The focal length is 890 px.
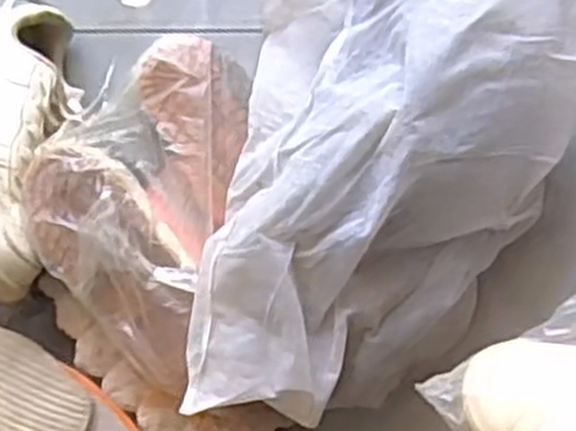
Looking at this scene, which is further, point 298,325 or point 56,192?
point 56,192

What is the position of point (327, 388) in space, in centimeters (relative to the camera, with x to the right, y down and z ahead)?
(2.6, 11.4, 58.4)

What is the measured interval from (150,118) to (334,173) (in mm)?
161

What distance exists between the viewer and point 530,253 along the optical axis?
658 mm

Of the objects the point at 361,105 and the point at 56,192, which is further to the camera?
the point at 56,192

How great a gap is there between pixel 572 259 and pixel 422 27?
21.6cm

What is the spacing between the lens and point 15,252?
649 millimetres

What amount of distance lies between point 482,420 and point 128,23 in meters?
0.452

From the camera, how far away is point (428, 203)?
567mm

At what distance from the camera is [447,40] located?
53.8 centimetres

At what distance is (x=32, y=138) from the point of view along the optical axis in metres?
0.671

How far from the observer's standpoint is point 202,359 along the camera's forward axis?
0.584 meters

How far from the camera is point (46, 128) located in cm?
67.8

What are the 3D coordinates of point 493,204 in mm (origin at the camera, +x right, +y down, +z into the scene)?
(135, -7, 577)

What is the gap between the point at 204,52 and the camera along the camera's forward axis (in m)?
0.653

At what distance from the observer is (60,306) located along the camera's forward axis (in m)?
0.701

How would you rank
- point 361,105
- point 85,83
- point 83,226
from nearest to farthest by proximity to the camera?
point 361,105, point 83,226, point 85,83

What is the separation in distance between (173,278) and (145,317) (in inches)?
1.40

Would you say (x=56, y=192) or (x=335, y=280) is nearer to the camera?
(x=335, y=280)

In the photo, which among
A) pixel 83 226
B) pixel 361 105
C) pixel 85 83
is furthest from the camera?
pixel 85 83

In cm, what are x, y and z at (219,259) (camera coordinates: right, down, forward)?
(-4.3, 2.8, 57.6)

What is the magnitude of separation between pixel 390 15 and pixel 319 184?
130mm

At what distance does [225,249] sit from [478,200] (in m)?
0.166
